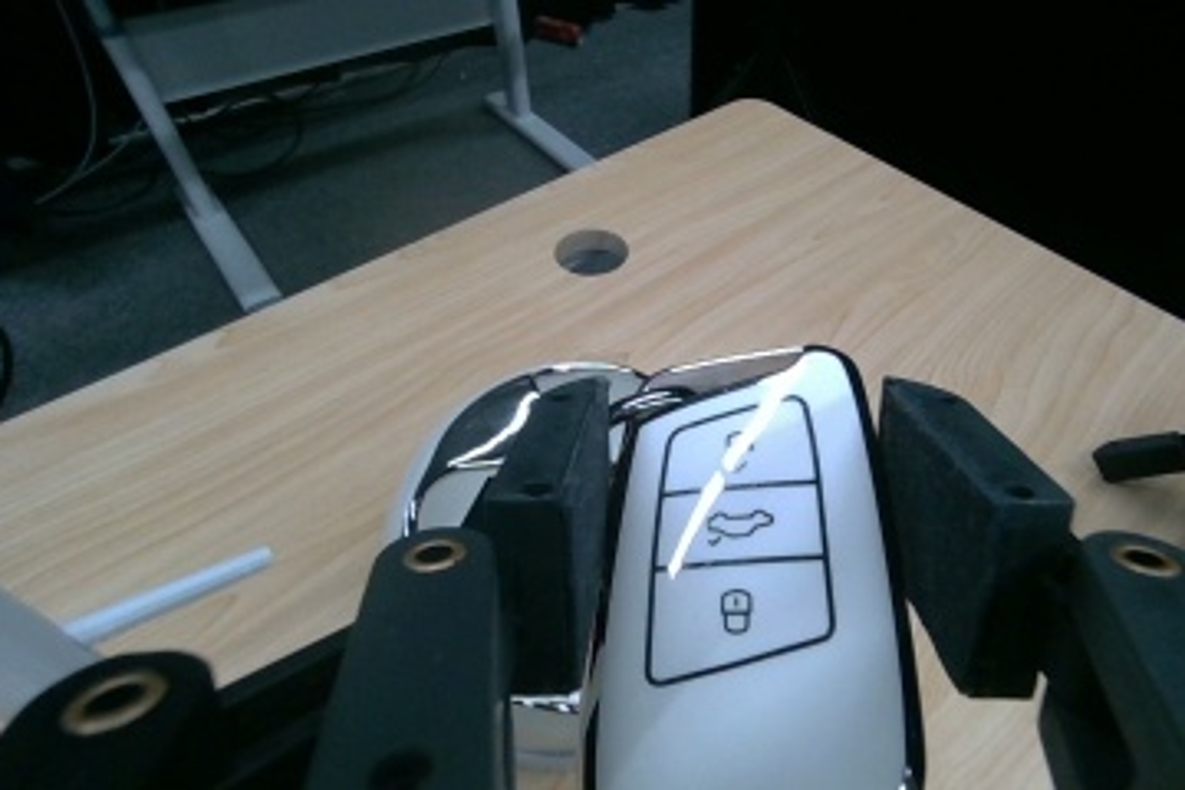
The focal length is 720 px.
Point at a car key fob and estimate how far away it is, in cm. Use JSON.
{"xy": [748, 692], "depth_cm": 7.4}
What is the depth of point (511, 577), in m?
0.074
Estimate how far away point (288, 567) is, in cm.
32.7
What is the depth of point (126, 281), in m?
1.386
